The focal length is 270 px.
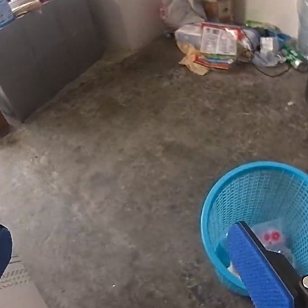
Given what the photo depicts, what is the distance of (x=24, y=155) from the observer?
913 millimetres

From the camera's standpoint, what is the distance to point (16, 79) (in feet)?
3.105

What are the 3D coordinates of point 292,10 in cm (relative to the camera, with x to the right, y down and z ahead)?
(73.8, -72.2, 110.6)

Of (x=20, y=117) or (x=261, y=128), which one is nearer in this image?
(x=261, y=128)

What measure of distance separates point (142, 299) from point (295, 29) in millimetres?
1400

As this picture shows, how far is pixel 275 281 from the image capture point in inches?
2.81

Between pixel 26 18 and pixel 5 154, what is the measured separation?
1.804ft

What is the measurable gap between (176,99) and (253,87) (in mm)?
314

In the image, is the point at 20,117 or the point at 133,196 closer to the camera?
the point at 133,196

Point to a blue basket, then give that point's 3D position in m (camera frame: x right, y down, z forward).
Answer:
(270, 220), at (0.271, 0.151, 0.563)

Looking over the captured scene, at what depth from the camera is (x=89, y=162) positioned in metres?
0.849

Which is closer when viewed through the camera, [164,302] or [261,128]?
[164,302]

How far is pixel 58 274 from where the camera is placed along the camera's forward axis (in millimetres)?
610

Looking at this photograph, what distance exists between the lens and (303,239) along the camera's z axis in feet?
1.575

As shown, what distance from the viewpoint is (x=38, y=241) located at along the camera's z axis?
0.677 meters

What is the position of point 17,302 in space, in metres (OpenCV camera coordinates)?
(-0.094, 0.107, 0.152)

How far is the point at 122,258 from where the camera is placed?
0.626 meters

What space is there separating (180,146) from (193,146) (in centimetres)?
4.3
